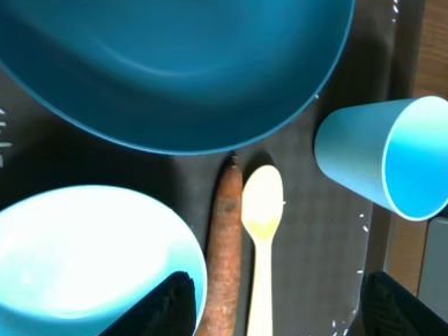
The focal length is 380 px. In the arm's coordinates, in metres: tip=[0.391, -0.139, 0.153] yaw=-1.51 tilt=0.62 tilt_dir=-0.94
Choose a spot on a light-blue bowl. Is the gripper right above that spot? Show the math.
Light-blue bowl: at (66, 258)
Going straight down, the gripper lands at: (159, 197)
Gap right in the image: about -0.043 m
Gap up in the image: about -0.039 m
Image right, in the arm's axes = (cos(yaw), sin(yaw)) = (cos(-1.51), sin(-1.51)) = (0.061, -0.998)
Image up, in the arm's axes = (-sin(yaw), cos(yaw)) = (0.998, 0.061)
Move = gap right * image right + gap up * image up = -0.043 * (0.061, -0.998) + (-0.039) * (0.998, 0.061) = (-0.042, 0.041) m
Target = tip + move = (0.391, -0.139) + (-0.042, 0.041) = (0.349, -0.098) m
Length of the move = sqrt((-0.042)^2 + 0.041^2) = 0.059 m
Lined up (within 0.02 m)? 0.059 >= 0.02, so no
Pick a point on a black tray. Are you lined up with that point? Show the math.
Black tray: at (58, 157)
Going straight down, the gripper lands at: (159, 197)
Gap right in the image: about -0.044 m
Gap up in the image: about 0.019 m
Image right, in the arm's axes = (cos(yaw), sin(yaw)) = (cos(-1.51), sin(-1.51)) = (0.061, -0.998)
Image up, in the arm's axes = (-sin(yaw), cos(yaw)) = (0.998, 0.061)
Move = gap right * image right + gap up * image up = -0.044 * (0.061, -0.998) + 0.019 * (0.998, 0.061) = (0.016, 0.045) m
Target = tip + move = (0.391, -0.139) + (0.016, 0.045) = (0.407, -0.094) m
Length of the move = sqrt(0.016^2 + 0.045^2) = 0.048 m
Lined up (within 0.02 m)? 0.048 >= 0.02, so no
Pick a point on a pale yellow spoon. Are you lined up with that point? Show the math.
Pale yellow spoon: at (263, 187)
Going straight down, the gripper lands at: (159, 197)
Gap right in the image: about 0.078 m
Gap up in the image: about -0.008 m (measured in the arm's xy plane; from this camera angle, the point appears above the landing spot)
Image right, in the arm's axes = (cos(yaw), sin(yaw)) = (cos(-1.51), sin(-1.51)) = (0.061, -0.998)
Image up, in the arm's axes = (-sin(yaw), cos(yaw)) = (0.998, 0.061)
Move = gap right * image right + gap up * image up = 0.078 * (0.061, -0.998) + (-0.008) * (0.998, 0.061) = (-0.003, -0.078) m
Target = tip + move = (0.391, -0.139) + (-0.003, -0.078) = (0.388, -0.217) m
Length of the move = sqrt((-0.003)^2 + (-0.078)^2) = 0.078 m
Lined up (within 0.02 m)? 0.078 >= 0.02, so no
